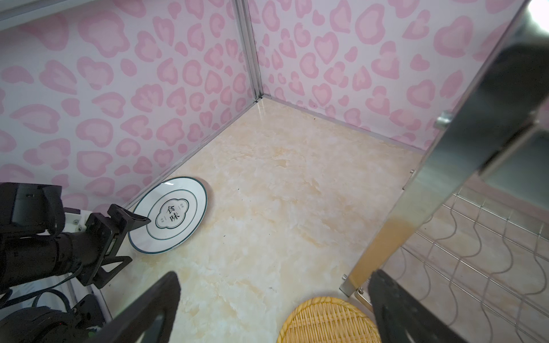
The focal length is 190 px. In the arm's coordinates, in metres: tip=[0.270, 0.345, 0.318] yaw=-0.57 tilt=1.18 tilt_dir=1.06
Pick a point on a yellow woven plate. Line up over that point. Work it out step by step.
Yellow woven plate: at (326, 322)
Going straight down, the gripper lands at: (300, 328)
Error right in the picture: about 0.045 m
Error up in the picture: about 0.008 m
Picture right, in the arm's axes = (cos(yaw), sin(yaw)) = (cos(-0.57), sin(-0.57)) = (0.842, -0.540)
Picture up, in the arm's axes = (-sin(yaw), cos(yaw)) = (0.540, 0.842)
Move = error right * picture right + error up * picture up = 0.045 * (0.842, -0.540) + 0.008 * (0.540, 0.842) = (0.042, -0.018) m
Target = tip + move = (0.270, 0.345) + (0.042, -0.018) = (0.312, 0.327) m
Distance to move = sqrt(0.042^2 + (-0.018)^2) = 0.046 m
Lined up before the move (within 0.02 m)? 0.046 >= 0.02, so no
